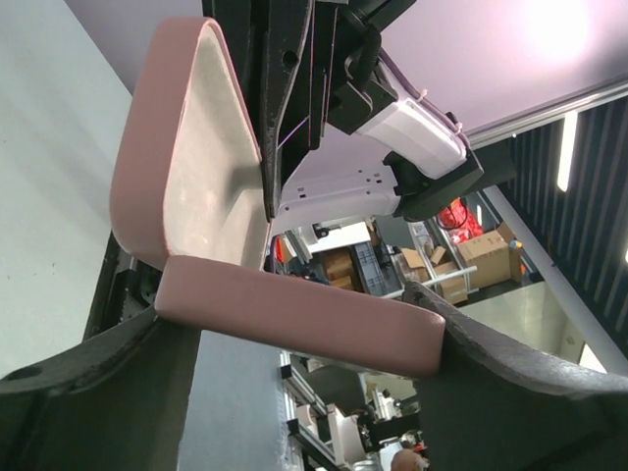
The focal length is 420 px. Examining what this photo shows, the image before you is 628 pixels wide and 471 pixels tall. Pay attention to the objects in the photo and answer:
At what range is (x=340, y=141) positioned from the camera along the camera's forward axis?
87.2 cm

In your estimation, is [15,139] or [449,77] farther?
[449,77]

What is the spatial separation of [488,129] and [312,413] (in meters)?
0.763

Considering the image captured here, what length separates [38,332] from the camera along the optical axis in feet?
1.133

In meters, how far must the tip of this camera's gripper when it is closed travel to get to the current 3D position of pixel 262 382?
0.719

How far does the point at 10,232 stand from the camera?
35.2 cm

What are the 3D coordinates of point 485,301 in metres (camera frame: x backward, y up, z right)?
(-4.025, -0.631, 1.629)

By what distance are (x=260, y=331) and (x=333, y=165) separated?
833 millimetres

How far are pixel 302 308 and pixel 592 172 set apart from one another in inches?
141.21

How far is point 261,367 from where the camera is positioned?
831 millimetres

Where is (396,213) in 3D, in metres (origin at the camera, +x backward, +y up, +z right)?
(-0.576, 0.030, 0.113)

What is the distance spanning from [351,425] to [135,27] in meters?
1.011

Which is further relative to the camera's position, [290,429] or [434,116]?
[290,429]

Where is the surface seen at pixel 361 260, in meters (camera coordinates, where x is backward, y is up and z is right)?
(-4.080, -0.241, 0.457)

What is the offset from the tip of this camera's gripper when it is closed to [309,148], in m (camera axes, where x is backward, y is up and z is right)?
(-0.119, 0.073, 0.001)

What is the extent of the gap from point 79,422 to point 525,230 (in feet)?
14.909

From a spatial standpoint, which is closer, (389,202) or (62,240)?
(62,240)

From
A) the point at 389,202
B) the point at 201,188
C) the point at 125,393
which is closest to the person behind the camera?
the point at 125,393

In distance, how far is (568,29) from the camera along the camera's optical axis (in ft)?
2.540

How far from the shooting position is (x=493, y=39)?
2.516 ft

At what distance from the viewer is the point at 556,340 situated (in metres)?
3.880

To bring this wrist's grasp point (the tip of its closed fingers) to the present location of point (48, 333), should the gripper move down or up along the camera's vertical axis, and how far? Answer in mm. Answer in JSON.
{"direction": "down", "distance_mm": 66}

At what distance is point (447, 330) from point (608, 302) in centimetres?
414.3

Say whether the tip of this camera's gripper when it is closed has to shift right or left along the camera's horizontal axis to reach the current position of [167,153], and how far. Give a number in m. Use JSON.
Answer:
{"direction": "left", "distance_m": 0.032}

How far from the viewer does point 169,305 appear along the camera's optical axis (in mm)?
98

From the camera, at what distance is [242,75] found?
0.704 ft

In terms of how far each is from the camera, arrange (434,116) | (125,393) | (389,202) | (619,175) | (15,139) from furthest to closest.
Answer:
(619,175) > (389,202) > (434,116) > (15,139) > (125,393)
